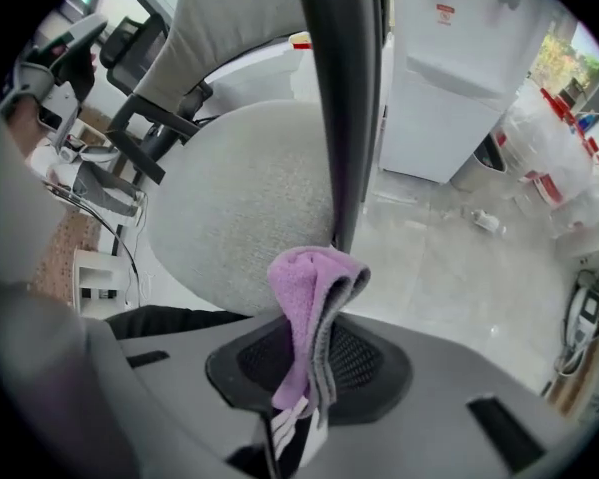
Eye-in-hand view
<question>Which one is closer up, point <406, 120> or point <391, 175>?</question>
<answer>point <406, 120></answer>
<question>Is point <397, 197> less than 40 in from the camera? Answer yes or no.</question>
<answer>Yes</answer>
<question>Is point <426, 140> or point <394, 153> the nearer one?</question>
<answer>point <426, 140></answer>
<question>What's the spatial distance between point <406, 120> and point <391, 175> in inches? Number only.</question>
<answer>9.9</answer>
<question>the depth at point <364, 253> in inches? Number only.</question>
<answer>21.2</answer>
